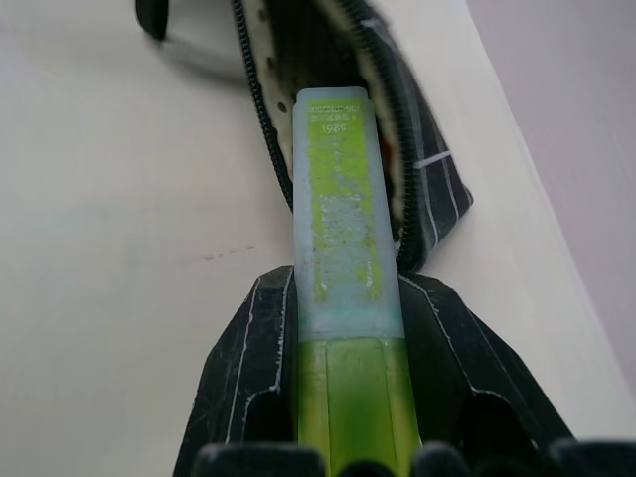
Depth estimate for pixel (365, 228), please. roughly 3.8 inches
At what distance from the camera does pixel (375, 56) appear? roughly 4.3 inches
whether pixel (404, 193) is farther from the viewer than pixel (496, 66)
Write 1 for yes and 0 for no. 0
